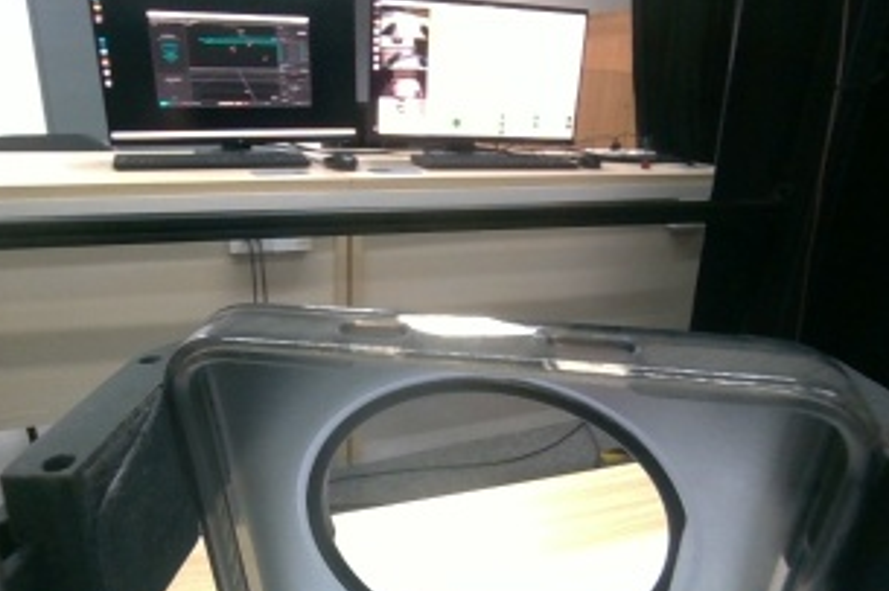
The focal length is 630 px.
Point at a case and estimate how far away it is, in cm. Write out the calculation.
Pixel: (735, 414)
Edge pixels: (196, 493), (861, 493)
Apparent size = 861 − 196 = 665 px
Actual size ≈ 8.3 cm
Distance = focal length × actual size / apparent size = 630 × 8.3 / 665 = 7.9 cm
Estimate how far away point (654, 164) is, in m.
1.891
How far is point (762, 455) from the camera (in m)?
0.074
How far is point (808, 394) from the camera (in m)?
0.070
